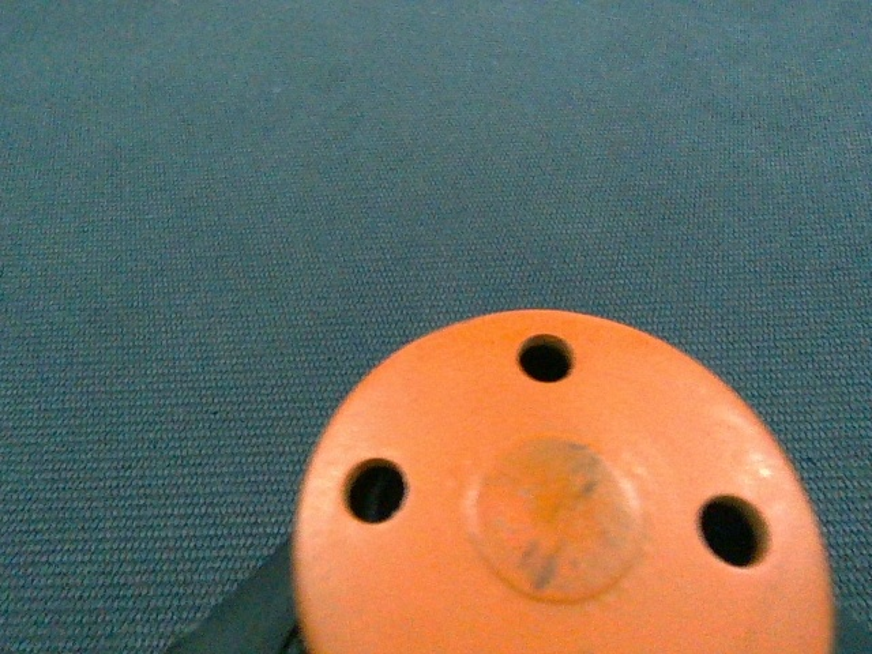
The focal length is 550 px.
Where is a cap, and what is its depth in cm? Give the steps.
Position in the image: (566, 499)
Endpoints: (304, 482), (800, 482)
Apparent size = 800 - 304 = 496 px
Real size: about 6.2 cm
Depth = focal length * real size / apparent size = 550 * 6.2 / 496 = 6.9 cm
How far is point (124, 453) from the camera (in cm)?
14.3
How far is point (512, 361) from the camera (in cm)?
7.3
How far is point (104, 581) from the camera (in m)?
0.12
